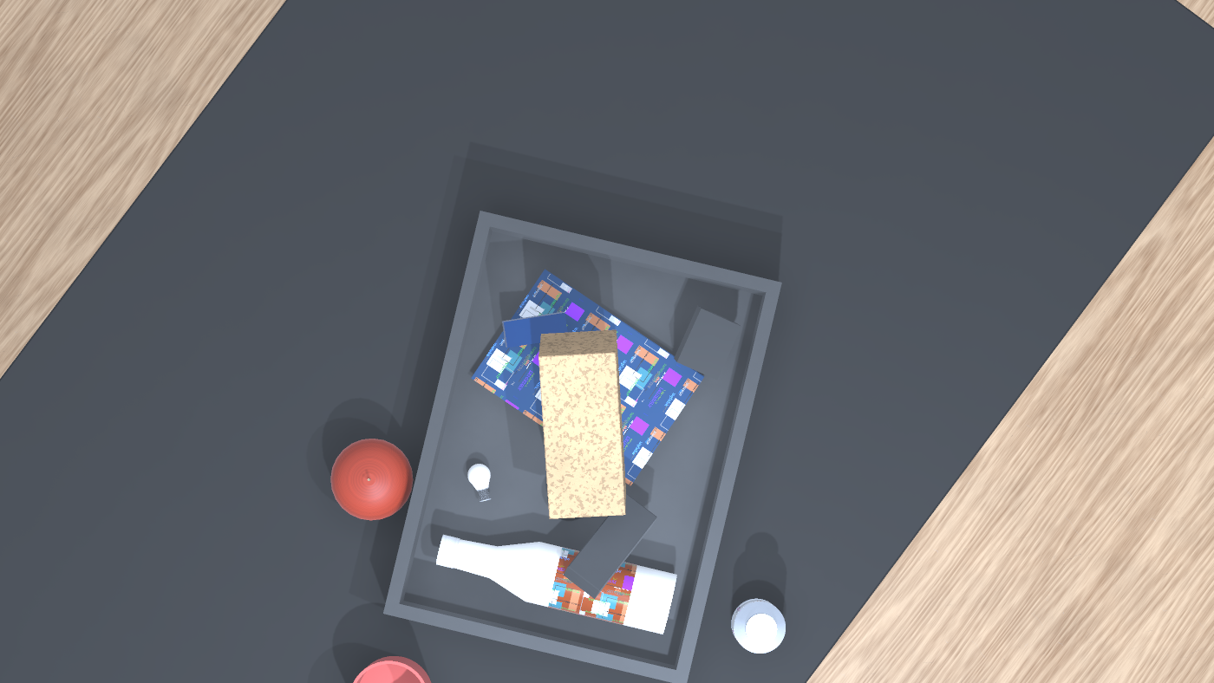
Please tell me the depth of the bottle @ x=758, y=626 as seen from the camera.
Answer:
~3.29 meters.
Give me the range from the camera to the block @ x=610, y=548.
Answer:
~3.31 meters.
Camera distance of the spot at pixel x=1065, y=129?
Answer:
~3.41 meters.
